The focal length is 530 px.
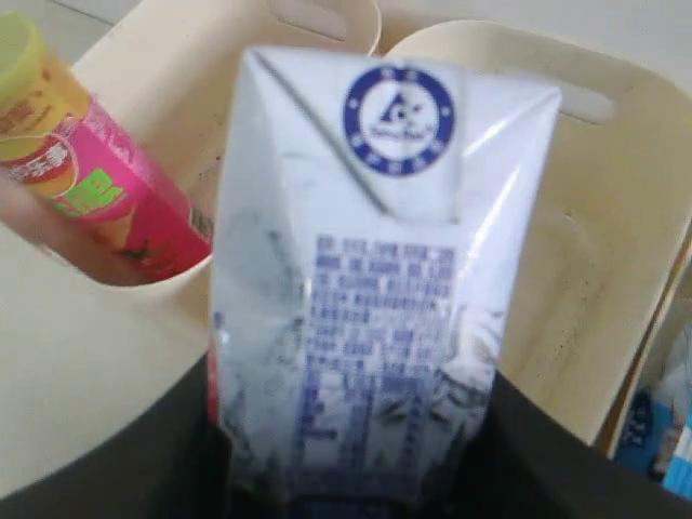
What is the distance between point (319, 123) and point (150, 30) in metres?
0.372

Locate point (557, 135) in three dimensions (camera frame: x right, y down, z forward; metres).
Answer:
(0.135, -0.065, 0.339)

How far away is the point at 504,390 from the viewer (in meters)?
0.094

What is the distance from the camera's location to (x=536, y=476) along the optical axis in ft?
0.226

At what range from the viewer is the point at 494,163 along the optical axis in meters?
0.073

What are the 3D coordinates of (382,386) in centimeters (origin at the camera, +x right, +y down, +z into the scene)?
(0.5, 2.1, 7.7)

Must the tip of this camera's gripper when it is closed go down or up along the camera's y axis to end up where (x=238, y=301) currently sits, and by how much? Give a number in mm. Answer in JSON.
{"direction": "up", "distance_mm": 23}

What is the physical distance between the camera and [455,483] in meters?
0.088

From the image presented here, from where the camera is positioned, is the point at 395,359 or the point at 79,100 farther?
the point at 79,100

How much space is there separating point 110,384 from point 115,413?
2.3 centimetres

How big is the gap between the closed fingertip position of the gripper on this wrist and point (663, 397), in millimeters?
147

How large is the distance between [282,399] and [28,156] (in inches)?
10.43

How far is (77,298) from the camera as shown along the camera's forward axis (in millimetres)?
440

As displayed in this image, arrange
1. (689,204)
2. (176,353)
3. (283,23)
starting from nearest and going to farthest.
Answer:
(689,204), (176,353), (283,23)

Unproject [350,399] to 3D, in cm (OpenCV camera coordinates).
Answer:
(0.1, 2.3, 7.7)

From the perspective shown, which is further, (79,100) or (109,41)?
(109,41)

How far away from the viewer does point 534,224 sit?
382mm

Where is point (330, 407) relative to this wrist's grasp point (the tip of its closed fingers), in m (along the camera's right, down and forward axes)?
(-0.001, -0.007, -0.043)

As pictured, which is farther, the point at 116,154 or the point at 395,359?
the point at 116,154

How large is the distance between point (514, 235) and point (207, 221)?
38.0 cm

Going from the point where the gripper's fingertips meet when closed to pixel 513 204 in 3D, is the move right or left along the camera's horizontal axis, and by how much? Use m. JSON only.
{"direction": "right", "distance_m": 0.024}

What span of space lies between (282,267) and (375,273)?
13 millimetres

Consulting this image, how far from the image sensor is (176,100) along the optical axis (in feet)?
1.422

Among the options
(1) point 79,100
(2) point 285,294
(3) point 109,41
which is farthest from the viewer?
(3) point 109,41

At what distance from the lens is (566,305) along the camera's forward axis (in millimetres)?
355

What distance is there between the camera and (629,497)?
0.064 meters

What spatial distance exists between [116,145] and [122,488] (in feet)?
0.948
